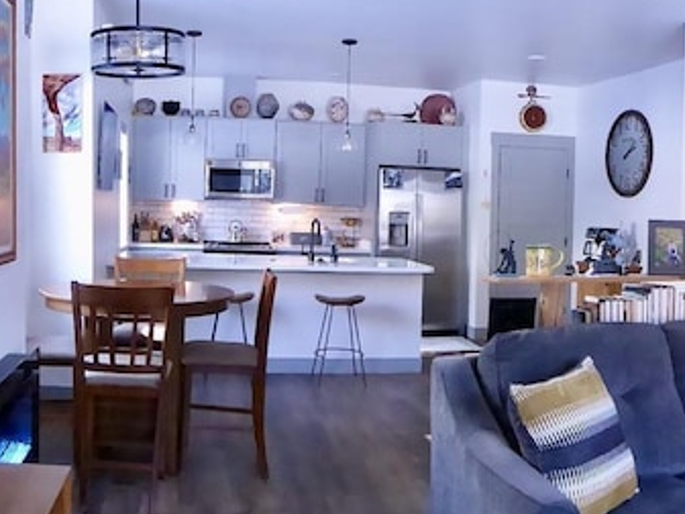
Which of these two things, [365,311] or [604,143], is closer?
[365,311]

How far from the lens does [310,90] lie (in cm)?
814

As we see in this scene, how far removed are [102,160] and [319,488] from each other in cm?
282

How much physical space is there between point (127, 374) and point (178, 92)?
5.10 metres

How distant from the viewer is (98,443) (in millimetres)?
3607

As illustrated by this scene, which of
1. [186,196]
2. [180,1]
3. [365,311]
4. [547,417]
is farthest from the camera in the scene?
[186,196]

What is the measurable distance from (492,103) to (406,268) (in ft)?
8.68

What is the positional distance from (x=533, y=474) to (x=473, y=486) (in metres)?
0.23

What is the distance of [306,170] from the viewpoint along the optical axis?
310 inches

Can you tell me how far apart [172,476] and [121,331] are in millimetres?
1012

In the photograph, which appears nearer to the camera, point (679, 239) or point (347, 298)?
point (679, 239)

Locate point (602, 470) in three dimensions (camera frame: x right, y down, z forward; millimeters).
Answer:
(728, 602, 2333)

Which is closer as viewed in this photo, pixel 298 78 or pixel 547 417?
pixel 547 417

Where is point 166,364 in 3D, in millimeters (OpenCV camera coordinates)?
(-757, 459, 3363)

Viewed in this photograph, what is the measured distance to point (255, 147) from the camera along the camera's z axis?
7760mm

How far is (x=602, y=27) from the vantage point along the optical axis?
5708 millimetres

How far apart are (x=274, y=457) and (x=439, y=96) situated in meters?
5.22

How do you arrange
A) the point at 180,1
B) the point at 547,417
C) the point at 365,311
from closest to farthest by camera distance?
the point at 547,417, the point at 180,1, the point at 365,311

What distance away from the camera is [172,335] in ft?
11.3

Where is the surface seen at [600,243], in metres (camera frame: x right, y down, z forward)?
(1.31, -0.07, 4.23)

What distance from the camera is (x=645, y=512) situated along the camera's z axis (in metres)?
2.35

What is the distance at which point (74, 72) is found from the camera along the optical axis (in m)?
4.88

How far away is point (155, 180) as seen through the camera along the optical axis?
7.59 metres
